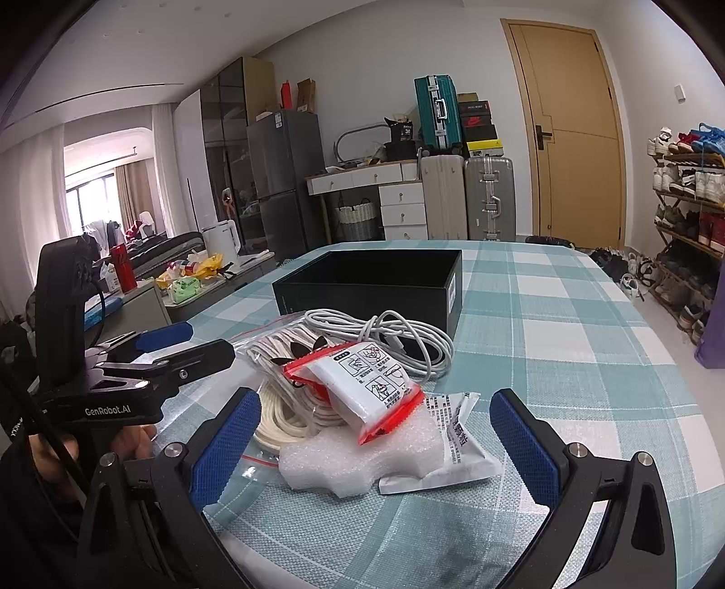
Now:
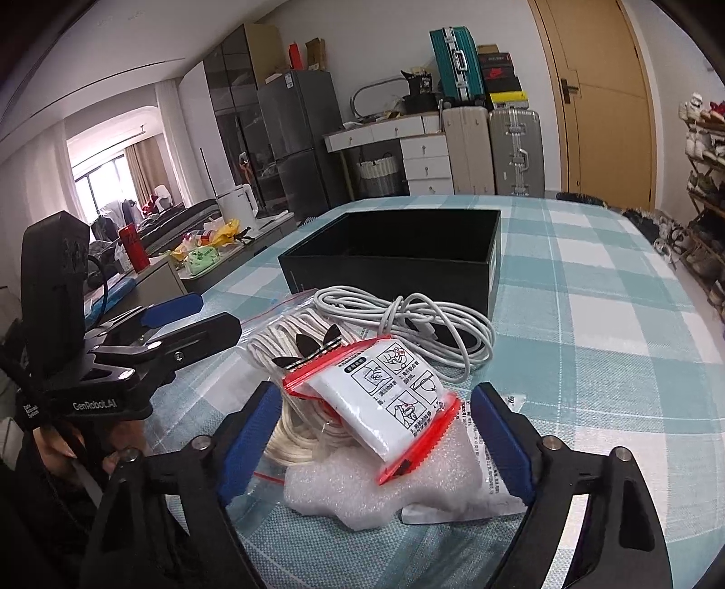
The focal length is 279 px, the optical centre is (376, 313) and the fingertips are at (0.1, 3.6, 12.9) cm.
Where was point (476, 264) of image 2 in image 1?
[437, 289]
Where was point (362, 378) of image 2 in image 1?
[347, 365]
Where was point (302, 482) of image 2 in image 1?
[295, 454]
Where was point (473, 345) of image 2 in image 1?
[436, 357]
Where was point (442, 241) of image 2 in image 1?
[411, 276]
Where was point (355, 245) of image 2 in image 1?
[336, 280]
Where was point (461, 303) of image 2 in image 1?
[426, 322]
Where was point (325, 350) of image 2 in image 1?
[315, 352]
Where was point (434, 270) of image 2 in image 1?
[404, 296]
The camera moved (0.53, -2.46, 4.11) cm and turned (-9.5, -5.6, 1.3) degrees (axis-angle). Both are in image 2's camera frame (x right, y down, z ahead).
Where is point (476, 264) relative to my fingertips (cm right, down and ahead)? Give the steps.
In image 1: (437, 289)
Lens distortion: too large to triangulate
Depth ≈ 15.8 cm
Right of the camera ≈ 6.0 cm
Down from the camera ≈ -2.9 cm
Offset = (right, down, depth) − fingertips = (6.0, -2.9, 15.8) − (0.1, 3.6, 12.9) = (5.9, -6.5, 2.9) cm
Between the fingers? no
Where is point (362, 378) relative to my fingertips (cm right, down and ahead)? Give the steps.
In image 1: (347, 365)
Lens distortion: small
Corrected for the turn = (347, 365) rotated by (9.5, 5.6, -1.3) degrees = (375, 318)
Shift in y = 318 − 378 = -60 px
Pixels from centre = 318 − 313 = 5 px
Depth = (focal length × move down − pixels from centre × move ahead) ÷ shift = (279 × (-2.46) − 5 × 4.11) ÷ (-60) = (-686.34 − 20.55) ÷ (-60) = -706.89 ÷ (-60) = 11.8 cm
Right of the camera = (x − centre x) × depth ÷ focal length = (362 − 376) × 11.8 ÷ 279 = -0.6 cm
Down from the camera = (y − centre y) × depth ÷ focal length = (378 − 313) × 11.8 ÷ 279 = 2.7 cm
Offset = (right, down, depth) − fingertips = (-0.6, 2.7, 11.8) − (0.1, 3.6, 12.9) = (-0.7, -0.9, -1.1) cm
Between the fingers? maybe
